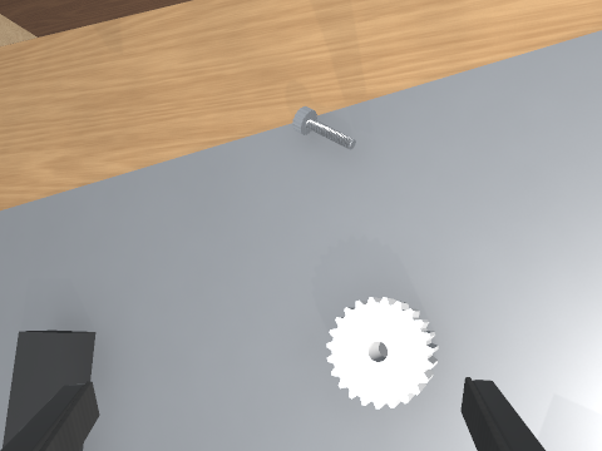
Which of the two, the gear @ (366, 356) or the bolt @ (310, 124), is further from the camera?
bolt
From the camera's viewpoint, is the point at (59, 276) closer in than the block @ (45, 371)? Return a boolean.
False
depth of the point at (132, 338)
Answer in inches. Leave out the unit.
10.6
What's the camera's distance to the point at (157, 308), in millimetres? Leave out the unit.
268
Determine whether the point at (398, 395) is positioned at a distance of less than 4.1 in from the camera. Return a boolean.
False
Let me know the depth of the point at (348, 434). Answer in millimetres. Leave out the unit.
214
